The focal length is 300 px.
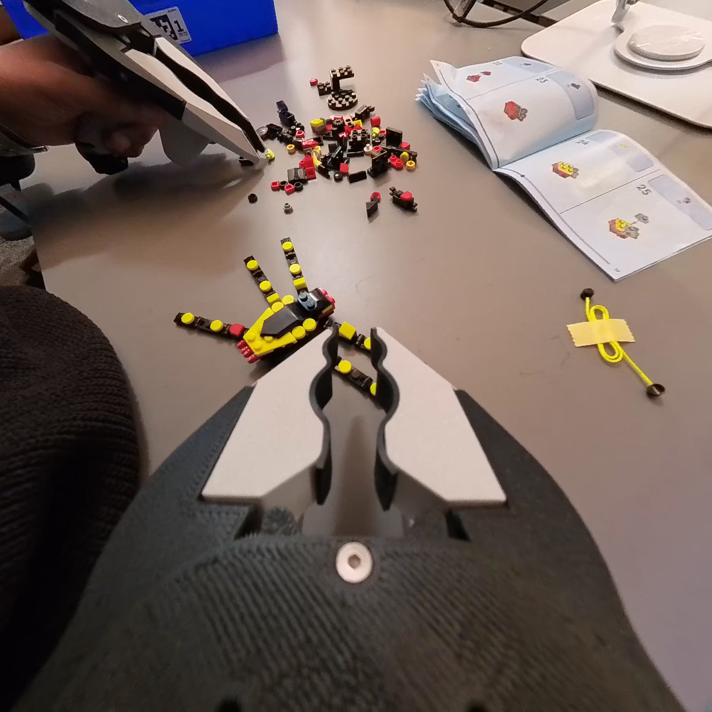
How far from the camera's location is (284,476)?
0.068m

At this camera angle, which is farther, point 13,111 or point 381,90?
point 381,90

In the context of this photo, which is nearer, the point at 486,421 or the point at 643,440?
the point at 486,421

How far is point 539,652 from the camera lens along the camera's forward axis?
1.61 inches

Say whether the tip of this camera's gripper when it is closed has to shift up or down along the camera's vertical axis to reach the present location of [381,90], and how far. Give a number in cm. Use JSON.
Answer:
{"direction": "up", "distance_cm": 27.0}

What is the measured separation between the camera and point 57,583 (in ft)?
0.461

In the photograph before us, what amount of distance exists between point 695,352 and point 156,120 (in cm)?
40.8

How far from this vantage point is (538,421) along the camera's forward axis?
165 mm

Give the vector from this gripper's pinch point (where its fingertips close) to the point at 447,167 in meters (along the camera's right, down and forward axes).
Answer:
(0.080, -0.150, 0.108)

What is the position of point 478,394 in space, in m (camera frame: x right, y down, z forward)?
(0.072, 0.022, 0.175)

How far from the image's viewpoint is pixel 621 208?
22.0cm

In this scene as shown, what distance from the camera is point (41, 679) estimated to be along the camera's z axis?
4.1cm

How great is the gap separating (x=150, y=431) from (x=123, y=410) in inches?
0.76

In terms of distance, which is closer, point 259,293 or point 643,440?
point 643,440

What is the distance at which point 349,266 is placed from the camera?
0.223m

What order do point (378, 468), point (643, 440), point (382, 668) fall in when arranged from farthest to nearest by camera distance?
point (643, 440)
point (378, 468)
point (382, 668)

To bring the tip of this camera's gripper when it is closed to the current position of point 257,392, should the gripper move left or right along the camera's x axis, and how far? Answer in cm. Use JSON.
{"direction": "left", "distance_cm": 3.0}

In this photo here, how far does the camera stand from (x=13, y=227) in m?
1.307

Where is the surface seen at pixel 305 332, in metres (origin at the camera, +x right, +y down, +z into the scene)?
(-0.031, -0.014, 0.182)

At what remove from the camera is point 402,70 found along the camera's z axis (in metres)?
0.334

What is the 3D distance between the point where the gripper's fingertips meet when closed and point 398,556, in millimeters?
113

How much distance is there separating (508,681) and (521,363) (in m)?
0.167

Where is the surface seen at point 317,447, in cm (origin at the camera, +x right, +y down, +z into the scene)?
(-1.0, 2.3, 7.4)

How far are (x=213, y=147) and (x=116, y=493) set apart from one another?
32.0 cm

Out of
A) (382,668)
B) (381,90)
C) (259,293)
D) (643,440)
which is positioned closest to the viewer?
(382,668)

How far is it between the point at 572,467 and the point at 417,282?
0.141 metres

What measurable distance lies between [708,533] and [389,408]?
166mm
